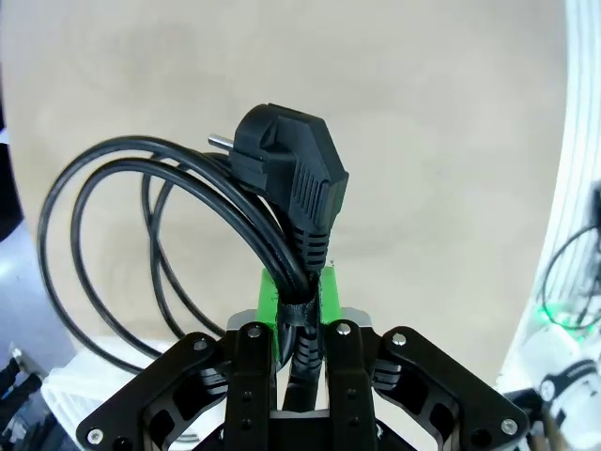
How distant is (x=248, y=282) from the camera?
335 millimetres

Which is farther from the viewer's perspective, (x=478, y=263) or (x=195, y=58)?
(x=478, y=263)

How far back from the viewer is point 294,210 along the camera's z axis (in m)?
0.12

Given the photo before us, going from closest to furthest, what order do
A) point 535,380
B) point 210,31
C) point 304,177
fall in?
1. point 304,177
2. point 210,31
3. point 535,380

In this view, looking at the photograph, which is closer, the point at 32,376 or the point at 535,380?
the point at 535,380

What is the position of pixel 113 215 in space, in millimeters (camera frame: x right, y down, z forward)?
(-190, -15, 310)

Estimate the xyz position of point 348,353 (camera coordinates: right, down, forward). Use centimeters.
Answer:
(1.5, 3.8, 9.9)

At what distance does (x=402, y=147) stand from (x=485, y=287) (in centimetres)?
18.4

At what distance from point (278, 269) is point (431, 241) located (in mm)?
225

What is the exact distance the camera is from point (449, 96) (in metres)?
0.26

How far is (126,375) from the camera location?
0.960ft

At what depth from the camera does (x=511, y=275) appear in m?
0.33

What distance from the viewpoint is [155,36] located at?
24.1 cm

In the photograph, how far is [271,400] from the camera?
8.4 cm

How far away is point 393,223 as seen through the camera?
305mm

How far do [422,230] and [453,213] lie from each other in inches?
1.36

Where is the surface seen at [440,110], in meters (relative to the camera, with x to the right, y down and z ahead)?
(0.120, -0.103, 0.262)

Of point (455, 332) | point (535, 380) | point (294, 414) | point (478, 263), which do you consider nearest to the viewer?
point (294, 414)

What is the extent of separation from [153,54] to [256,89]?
0.10 meters

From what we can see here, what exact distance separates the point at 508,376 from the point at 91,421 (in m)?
0.75

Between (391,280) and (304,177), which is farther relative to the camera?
(391,280)

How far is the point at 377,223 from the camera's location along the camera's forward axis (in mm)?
306

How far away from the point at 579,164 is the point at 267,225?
1.810 feet
